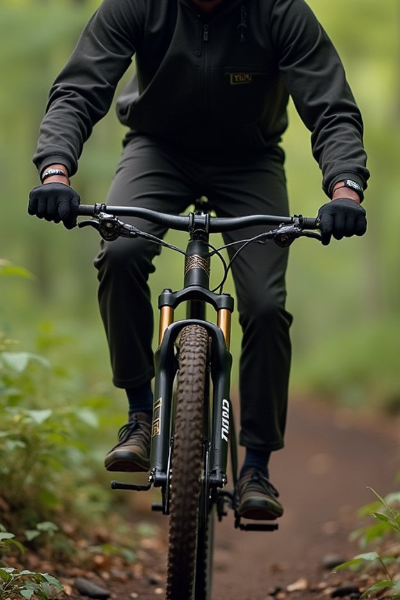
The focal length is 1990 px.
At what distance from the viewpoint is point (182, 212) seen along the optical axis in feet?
31.3

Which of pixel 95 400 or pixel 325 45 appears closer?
pixel 325 45

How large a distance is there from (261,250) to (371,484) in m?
9.00

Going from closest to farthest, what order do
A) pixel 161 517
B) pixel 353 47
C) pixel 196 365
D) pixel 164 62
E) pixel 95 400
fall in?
pixel 196 365 < pixel 164 62 < pixel 95 400 < pixel 161 517 < pixel 353 47

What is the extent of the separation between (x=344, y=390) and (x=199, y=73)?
974 inches

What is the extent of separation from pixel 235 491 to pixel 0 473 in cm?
159

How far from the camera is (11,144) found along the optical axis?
45313 mm

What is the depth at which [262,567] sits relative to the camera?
12129 millimetres

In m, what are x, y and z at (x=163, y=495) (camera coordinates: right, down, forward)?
(-0.13, 0.71, 7.26)

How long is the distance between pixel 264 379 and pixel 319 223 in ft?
4.35

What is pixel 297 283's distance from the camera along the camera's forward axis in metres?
70.4

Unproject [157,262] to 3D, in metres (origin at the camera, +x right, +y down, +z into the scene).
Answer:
(-1.00, -0.89, 46.86)

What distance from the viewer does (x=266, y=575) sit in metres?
11.4

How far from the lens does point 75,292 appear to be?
38.2 m

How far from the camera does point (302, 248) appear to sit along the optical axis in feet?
222

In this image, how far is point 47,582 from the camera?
7.38 m

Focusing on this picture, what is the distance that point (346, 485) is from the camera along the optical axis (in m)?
17.9

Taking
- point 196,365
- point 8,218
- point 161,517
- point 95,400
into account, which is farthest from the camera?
point 8,218

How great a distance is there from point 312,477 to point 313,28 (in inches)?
460

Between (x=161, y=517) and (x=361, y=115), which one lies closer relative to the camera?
(x=361, y=115)

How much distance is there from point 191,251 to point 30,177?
38.0 metres

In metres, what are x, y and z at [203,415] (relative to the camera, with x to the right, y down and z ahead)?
(0.01, 0.41, 7.02)
